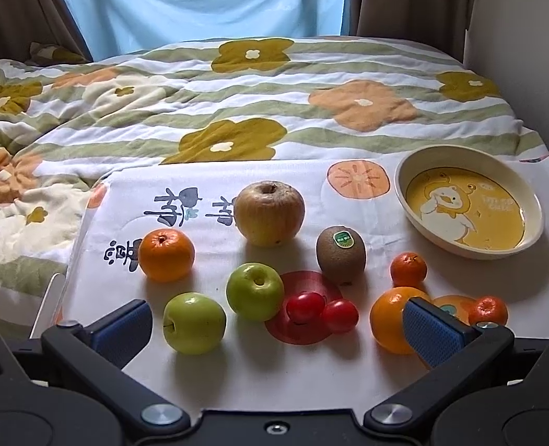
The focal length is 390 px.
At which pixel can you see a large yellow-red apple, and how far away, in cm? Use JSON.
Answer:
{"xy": [269, 212], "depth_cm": 38.4}

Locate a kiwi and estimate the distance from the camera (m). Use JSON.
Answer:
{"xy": [340, 254], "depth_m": 0.368}

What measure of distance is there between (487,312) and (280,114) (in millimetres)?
760

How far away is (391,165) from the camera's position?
1.709 ft

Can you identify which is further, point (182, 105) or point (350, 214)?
point (182, 105)

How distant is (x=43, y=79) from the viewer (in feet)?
3.771

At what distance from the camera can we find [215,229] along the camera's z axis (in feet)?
1.453

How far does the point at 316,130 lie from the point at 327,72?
13.72 inches

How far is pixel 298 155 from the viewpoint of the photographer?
816 millimetres

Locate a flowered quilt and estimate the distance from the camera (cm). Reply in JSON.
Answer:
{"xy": [232, 103], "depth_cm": 101.9}

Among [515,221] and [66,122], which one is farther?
[66,122]

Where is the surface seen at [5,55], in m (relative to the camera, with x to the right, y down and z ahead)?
(-1.248, -0.767, 1.361)

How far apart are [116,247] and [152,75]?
0.953 m

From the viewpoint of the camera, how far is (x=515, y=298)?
356mm

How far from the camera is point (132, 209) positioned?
470 millimetres

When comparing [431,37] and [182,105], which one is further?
[431,37]

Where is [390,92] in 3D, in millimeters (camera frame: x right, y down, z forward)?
(334, -374, 1045)

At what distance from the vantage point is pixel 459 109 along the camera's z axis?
97.7 centimetres

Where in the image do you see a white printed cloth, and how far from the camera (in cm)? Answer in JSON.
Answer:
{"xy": [232, 364], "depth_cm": 32.6}

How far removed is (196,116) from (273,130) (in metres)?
0.242

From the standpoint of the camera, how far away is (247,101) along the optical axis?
3.357ft
